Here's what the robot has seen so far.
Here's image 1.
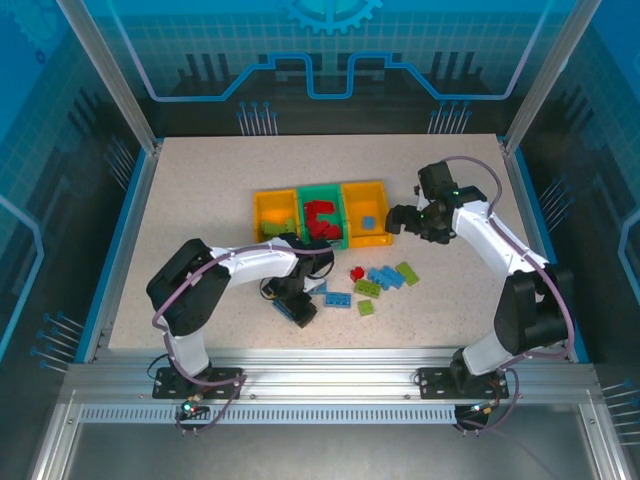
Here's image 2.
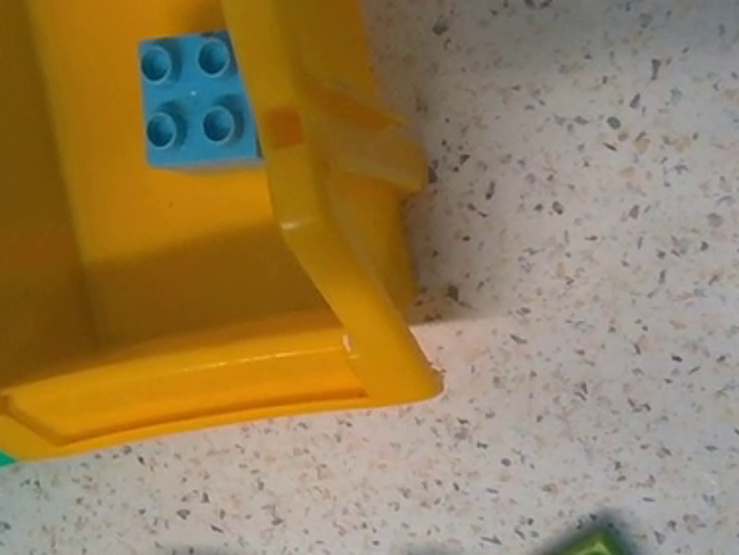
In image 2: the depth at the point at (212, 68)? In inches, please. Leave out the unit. 8.0
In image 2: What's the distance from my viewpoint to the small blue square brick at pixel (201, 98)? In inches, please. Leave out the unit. 8.1
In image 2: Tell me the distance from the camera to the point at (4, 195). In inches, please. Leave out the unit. 8.7
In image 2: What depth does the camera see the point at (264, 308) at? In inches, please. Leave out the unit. 8.8
